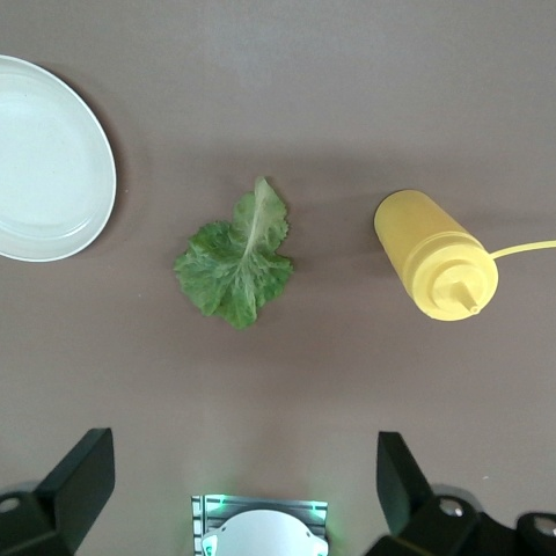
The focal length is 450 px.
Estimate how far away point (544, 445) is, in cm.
58.7
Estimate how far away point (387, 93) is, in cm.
41.9
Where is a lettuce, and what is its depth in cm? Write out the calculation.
Location: (238, 264)
Opposite edges: (213, 223), (276, 296)
Span in the image = sqrt((276 - 213)^2 + (296 - 223)^2) = 96 px
True span ≈ 10.7 cm
Distance = focal length * true span / span in the image = 450 * 10.7 / 96 = 50.2 cm
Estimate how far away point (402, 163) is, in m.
0.45
